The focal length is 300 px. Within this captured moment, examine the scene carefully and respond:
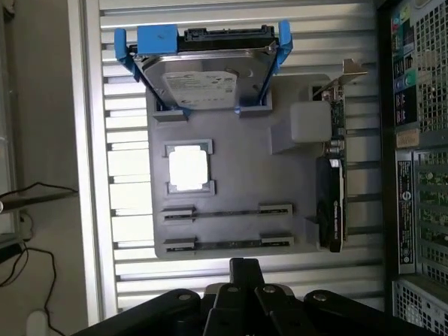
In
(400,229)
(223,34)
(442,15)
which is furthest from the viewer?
(400,229)

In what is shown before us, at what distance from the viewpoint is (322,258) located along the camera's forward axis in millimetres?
355

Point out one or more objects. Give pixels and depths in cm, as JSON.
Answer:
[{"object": "grey tray", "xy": [244, 173], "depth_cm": 34.6}, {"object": "slatted table", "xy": [128, 218], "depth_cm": 35.3}]

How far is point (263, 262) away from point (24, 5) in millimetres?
1457

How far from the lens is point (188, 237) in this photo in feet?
1.131

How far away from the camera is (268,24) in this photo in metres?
0.360

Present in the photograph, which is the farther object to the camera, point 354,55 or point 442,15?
point 354,55

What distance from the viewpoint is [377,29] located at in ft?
1.117

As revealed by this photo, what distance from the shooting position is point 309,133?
0.688 feet

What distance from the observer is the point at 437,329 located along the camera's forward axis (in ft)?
0.914

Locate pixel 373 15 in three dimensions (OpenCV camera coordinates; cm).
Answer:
(17.8, -18.1, 35.4)

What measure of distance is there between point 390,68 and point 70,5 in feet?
1.251

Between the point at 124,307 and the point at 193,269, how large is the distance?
98 millimetres

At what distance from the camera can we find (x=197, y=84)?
0.252 meters

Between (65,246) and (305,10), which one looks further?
(65,246)

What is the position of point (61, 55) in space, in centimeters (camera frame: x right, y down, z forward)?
(-66.1, -46.0, 120.3)

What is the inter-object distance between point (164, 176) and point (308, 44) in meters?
0.234

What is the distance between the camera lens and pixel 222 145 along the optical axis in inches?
13.64
